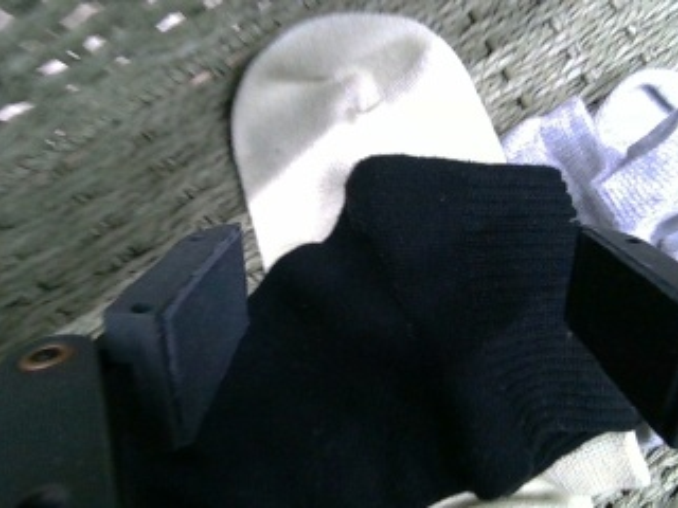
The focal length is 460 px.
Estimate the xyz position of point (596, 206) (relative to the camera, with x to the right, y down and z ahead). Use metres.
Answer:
(0.071, -0.013, 0.120)

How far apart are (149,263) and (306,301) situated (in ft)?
0.16

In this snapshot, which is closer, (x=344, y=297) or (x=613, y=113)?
(x=344, y=297)

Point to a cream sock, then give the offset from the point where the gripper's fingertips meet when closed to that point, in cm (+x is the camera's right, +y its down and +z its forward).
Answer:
[354, 96], offset (-1.5, -4.8, 2.5)

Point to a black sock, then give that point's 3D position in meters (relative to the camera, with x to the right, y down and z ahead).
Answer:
(437,318), at (0.024, 0.015, 0.108)

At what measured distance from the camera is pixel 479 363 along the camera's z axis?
0.353 ft

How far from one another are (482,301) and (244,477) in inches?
3.22

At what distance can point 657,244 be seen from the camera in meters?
0.12

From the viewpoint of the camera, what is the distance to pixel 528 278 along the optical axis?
0.11 meters

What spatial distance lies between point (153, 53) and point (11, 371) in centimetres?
8.5

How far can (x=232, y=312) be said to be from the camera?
9.5 cm

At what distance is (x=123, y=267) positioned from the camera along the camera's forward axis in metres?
0.14

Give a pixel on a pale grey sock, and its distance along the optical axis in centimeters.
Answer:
(672, 159), 10.8 centimeters

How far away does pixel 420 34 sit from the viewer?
12.5 centimetres

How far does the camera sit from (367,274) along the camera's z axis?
0.12 m

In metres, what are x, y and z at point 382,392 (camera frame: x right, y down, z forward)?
(0.012, 0.037, 0.121)

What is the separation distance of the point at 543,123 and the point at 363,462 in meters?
0.11

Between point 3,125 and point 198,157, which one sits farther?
point 198,157

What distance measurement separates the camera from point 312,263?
0.12m
